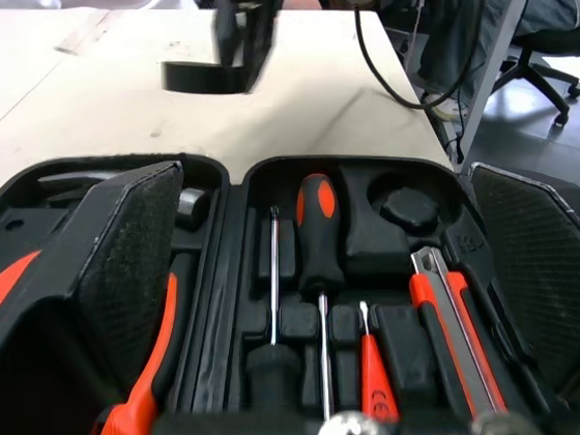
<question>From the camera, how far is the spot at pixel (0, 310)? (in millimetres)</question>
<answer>Around 54 millimetres.</answer>
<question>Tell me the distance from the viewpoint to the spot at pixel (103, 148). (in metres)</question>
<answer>Around 0.348 metres.</answer>
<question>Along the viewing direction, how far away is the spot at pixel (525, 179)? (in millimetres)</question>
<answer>Around 76 millimetres.</answer>
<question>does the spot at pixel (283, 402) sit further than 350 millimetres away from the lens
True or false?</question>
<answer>False.</answer>
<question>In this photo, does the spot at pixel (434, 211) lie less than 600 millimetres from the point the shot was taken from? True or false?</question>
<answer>True.</answer>
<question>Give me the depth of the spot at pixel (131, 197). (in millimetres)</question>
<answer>Around 70 millimetres.</answer>
